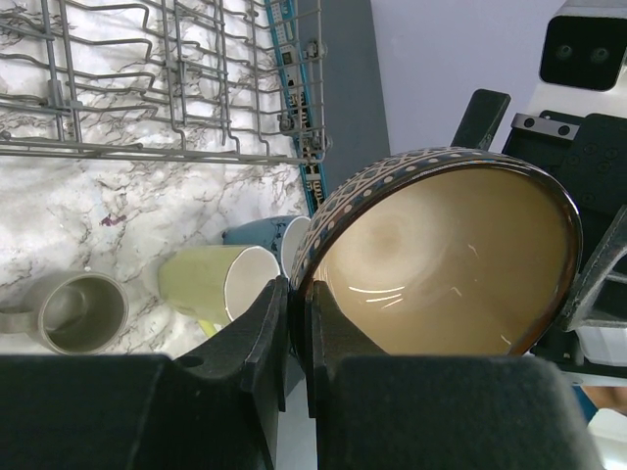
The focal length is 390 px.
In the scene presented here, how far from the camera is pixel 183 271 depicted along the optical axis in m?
0.381

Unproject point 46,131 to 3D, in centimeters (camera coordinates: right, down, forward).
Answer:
(-22.4, -8.9, 31.4)

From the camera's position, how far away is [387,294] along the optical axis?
196 millimetres

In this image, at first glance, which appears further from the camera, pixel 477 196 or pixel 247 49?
pixel 247 49

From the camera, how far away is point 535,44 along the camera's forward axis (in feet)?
2.142

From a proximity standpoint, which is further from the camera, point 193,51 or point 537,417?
point 193,51

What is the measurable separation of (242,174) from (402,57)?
0.462m

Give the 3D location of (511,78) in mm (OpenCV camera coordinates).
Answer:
(353, -292, 689)

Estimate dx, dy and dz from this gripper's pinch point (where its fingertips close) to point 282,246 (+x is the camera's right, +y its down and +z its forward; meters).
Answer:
(-0.031, -0.012, 0.274)

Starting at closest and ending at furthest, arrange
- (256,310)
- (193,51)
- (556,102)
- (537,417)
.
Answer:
(537,417) < (256,310) < (556,102) < (193,51)

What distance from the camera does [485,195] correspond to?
0.158 metres

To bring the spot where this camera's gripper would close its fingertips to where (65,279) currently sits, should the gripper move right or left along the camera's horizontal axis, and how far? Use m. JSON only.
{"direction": "left", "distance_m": 0.182}

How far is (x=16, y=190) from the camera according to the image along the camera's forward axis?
298 mm

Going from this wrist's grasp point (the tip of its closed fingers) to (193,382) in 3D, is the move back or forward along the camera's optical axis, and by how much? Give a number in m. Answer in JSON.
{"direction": "back", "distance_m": 0.110}

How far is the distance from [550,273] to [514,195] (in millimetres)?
41

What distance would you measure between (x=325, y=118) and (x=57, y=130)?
0.384m

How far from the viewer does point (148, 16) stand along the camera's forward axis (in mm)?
388

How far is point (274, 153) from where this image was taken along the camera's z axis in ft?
1.878

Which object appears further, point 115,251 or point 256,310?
point 115,251

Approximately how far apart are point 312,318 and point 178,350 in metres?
0.383

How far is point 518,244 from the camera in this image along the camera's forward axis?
0.167 metres

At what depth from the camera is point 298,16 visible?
0.516 meters

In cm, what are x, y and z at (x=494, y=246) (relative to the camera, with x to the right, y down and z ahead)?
(8.1, 0.3, 17.5)

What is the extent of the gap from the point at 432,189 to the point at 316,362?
0.115m

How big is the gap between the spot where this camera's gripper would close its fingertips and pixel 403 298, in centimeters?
6.9

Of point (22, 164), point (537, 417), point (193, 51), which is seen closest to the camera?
point (537, 417)

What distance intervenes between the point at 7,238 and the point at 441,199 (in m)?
0.321
